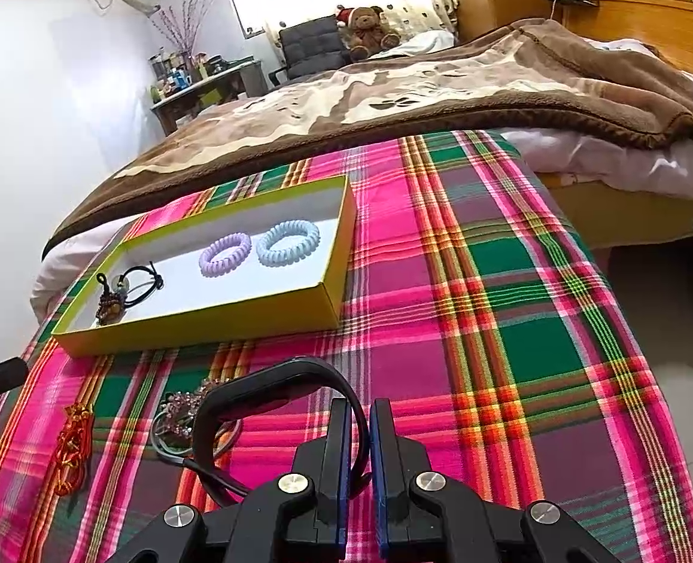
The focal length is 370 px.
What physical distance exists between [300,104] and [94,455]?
3.875 feet

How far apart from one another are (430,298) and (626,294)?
0.838 meters

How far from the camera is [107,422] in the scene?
0.667 feet

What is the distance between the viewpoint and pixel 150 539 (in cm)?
4.8

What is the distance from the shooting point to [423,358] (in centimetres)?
18.1

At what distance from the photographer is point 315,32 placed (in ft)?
6.866

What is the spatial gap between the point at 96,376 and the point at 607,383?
13.75 inches

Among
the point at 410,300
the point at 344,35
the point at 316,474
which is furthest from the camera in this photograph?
the point at 344,35

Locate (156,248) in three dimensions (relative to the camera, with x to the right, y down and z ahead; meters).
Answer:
(-0.208, -0.040, 0.367)

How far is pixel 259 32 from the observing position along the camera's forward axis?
7.272ft

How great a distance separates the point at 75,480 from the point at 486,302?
28.5 cm

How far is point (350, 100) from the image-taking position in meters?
1.040

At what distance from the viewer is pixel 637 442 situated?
110 mm

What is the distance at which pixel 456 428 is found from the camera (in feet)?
0.480

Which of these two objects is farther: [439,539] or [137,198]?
[137,198]

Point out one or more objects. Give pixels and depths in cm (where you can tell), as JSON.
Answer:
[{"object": "plaid cloth", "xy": [479, 335], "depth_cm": 18.2}, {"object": "black band", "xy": [270, 386]}, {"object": "brown blanket", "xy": [389, 95], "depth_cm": 98.1}]

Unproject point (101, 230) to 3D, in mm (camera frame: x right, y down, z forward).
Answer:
(-527, -124, 665)

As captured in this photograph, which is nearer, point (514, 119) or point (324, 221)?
point (324, 221)
